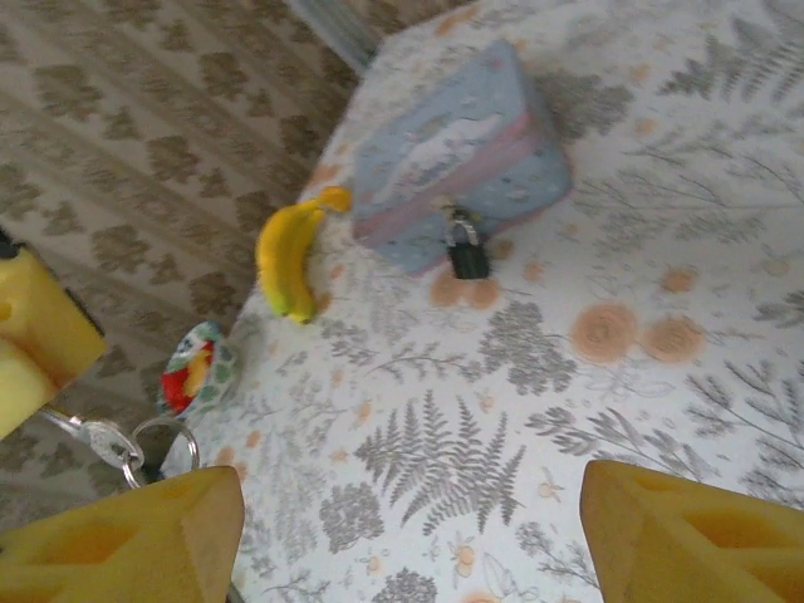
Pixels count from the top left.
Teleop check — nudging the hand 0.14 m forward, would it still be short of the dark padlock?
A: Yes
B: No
A
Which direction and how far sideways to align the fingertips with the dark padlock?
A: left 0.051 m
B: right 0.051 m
B
